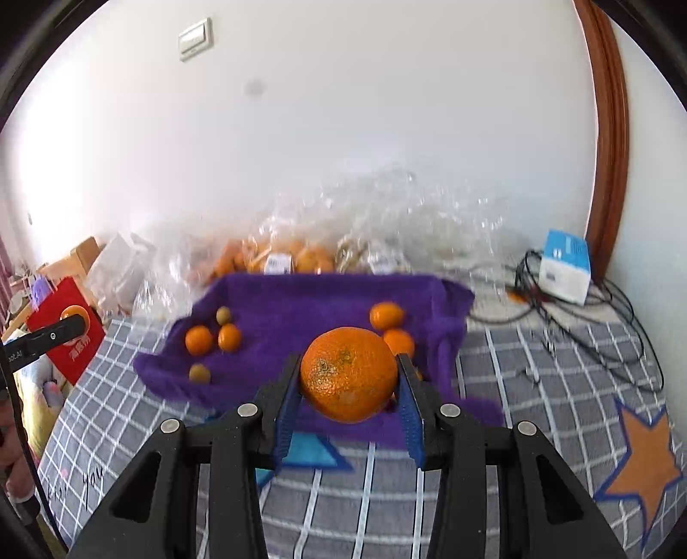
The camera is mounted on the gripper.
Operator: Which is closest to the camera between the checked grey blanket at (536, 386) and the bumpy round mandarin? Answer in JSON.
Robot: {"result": "bumpy round mandarin"}
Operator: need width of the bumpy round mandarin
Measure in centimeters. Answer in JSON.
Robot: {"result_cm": 3.9}
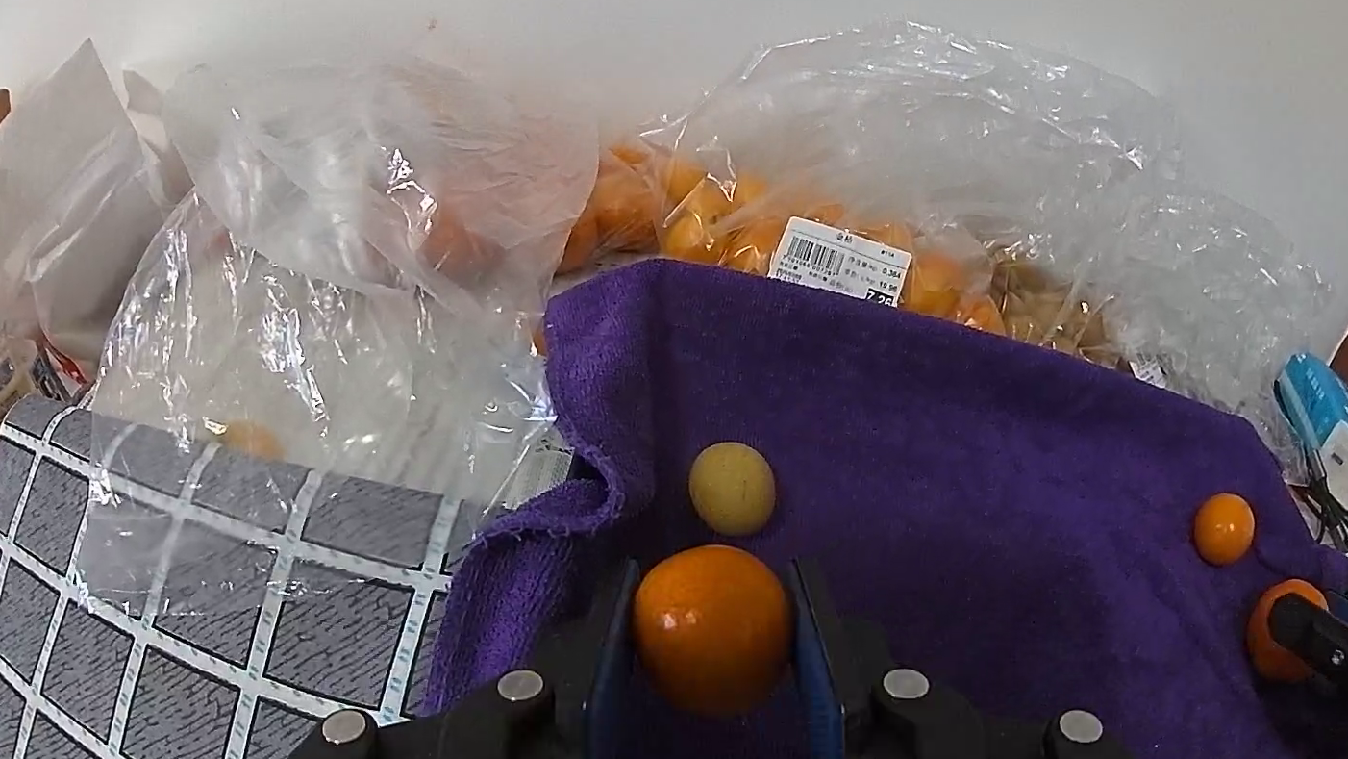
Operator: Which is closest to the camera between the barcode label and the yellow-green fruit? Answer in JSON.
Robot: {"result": "yellow-green fruit"}
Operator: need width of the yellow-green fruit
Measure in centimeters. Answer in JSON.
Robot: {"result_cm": 2.3}
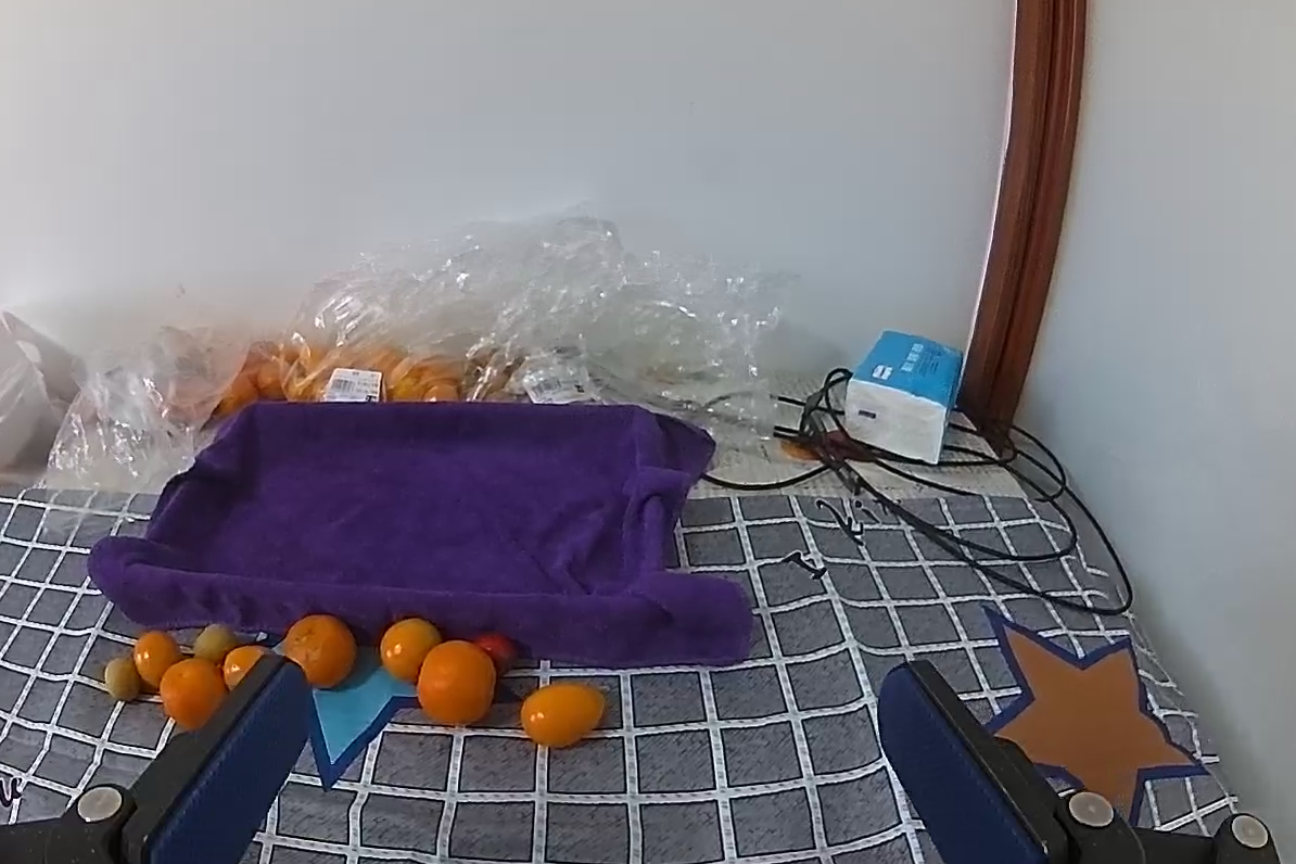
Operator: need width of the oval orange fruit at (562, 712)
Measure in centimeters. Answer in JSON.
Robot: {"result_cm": 4.0}
